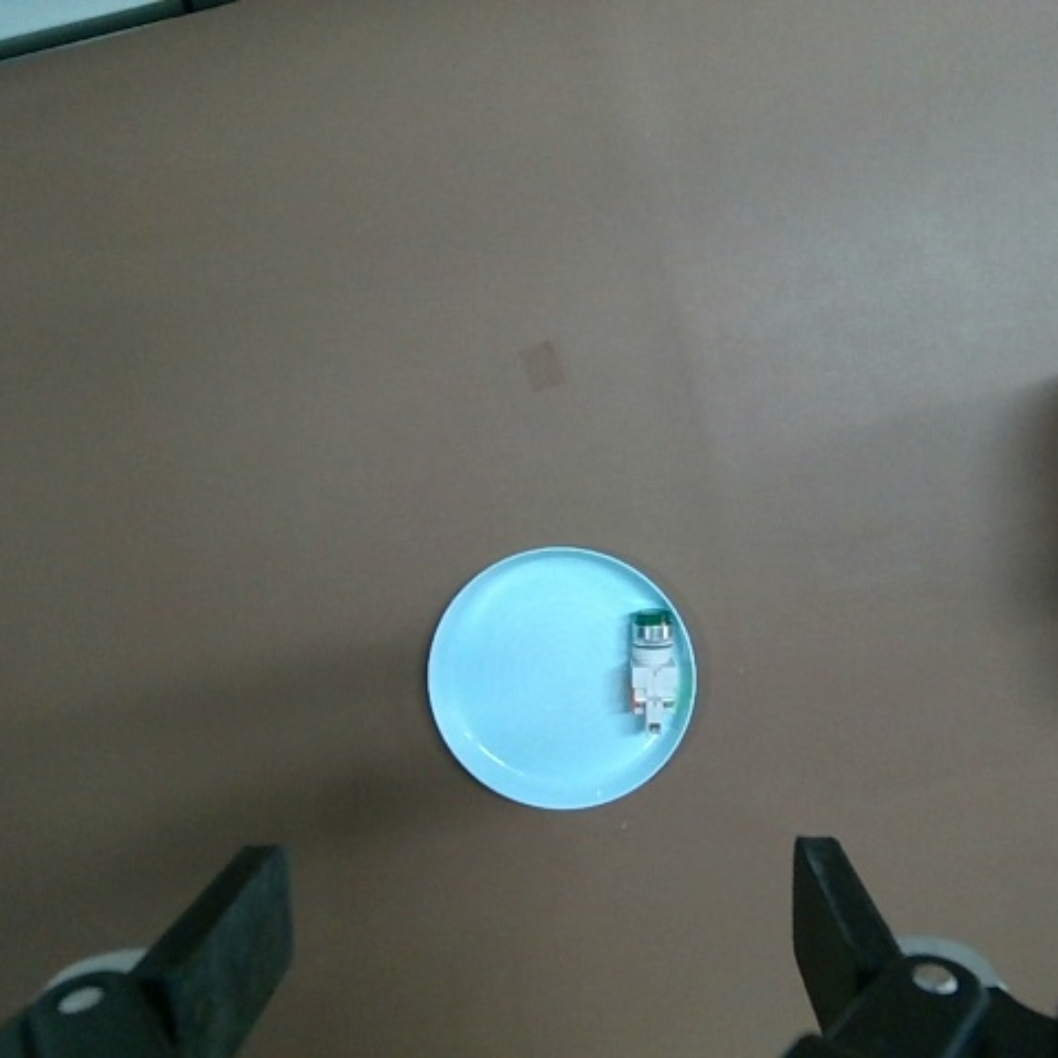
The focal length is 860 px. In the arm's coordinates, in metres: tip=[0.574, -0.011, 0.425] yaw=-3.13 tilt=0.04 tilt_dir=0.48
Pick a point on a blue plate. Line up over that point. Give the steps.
Blue plate: pixel (530, 686)
Where the gripper would land: (608, 563)
Offset right in the image ≈ -0.057 m
Offset up in the image ≈ -0.086 m
Image right, in the arm's axes = (cos(yaw), sin(yaw)) = (cos(-3.13), sin(-3.13)) = (-1.000, -0.012)
Image up, in the arm's axes = (-sin(yaw), cos(yaw)) = (0.012, -1.000)
Move = offset right × image right + offset up × image up = -0.057 × (-1.000, -0.012) + (-0.086) × (0.012, -1.000) = (0.056, 0.087) m
Target = tip + move = (0.574, -0.011) + (0.056, 0.087) = (0.630, 0.076) m
Distance to move = √(0.056² + 0.087²) = 0.103 m
Lined up to begin with (within 0.02 m)? 0.103 ≥ 0.02, so no
